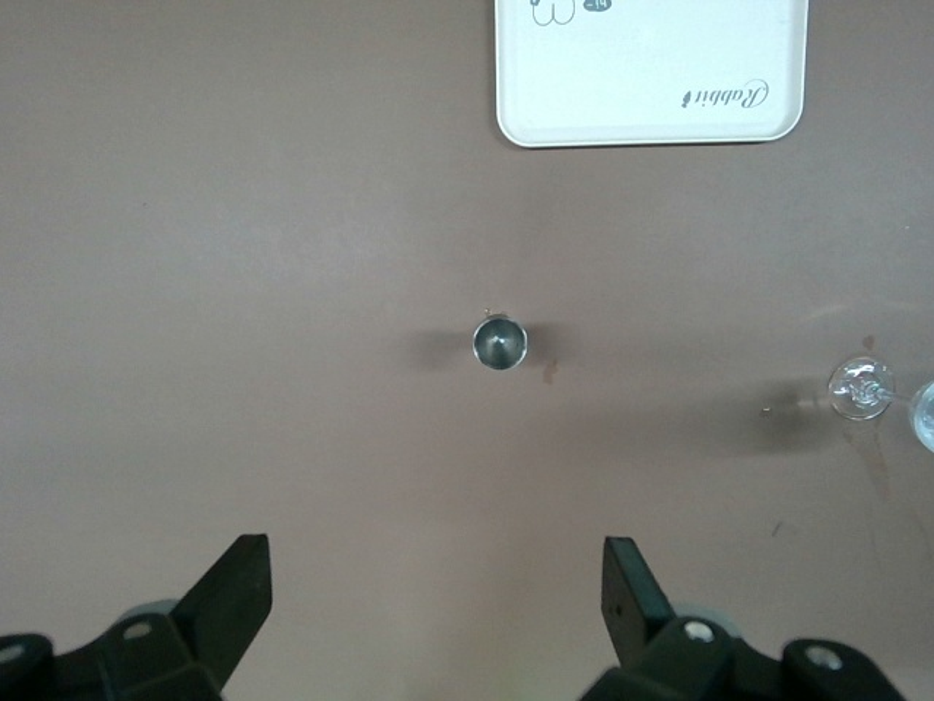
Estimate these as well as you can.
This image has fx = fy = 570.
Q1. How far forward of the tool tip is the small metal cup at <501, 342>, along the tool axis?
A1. Roughly 39.3 cm.

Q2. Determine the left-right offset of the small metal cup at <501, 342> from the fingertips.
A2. 3.9 cm to the right.

